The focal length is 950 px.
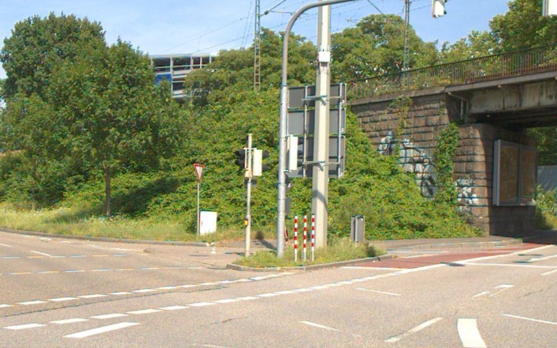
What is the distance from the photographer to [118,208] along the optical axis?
48.5m

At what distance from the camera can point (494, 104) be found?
42.6 m

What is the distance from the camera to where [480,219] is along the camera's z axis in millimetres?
42451

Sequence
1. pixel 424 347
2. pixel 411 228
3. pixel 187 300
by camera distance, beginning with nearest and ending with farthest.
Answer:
pixel 424 347, pixel 187 300, pixel 411 228

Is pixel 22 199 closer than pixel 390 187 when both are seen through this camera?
No

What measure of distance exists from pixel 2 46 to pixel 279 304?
211ft

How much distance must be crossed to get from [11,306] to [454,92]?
3244cm

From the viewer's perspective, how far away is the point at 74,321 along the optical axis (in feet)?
40.2

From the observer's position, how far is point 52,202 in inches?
2463

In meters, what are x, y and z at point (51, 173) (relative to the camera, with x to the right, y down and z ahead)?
(-15.55, -0.05, 64.52)

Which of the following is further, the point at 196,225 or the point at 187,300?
the point at 196,225

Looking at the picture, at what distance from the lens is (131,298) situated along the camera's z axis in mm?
15056

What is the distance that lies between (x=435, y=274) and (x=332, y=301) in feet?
21.4

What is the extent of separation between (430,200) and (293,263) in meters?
21.8

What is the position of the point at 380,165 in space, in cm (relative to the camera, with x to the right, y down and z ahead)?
(478, -38, 4558)

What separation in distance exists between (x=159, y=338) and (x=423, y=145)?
116 ft

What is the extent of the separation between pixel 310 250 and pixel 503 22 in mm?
48476

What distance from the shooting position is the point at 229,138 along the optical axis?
50221mm

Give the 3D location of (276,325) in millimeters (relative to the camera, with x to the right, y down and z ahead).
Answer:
(-25, 1823, 11952)

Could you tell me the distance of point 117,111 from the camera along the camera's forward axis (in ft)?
139

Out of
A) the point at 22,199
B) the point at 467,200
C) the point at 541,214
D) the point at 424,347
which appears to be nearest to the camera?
the point at 424,347

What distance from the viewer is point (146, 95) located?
42.9 metres

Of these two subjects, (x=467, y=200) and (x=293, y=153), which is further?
(x=467, y=200)
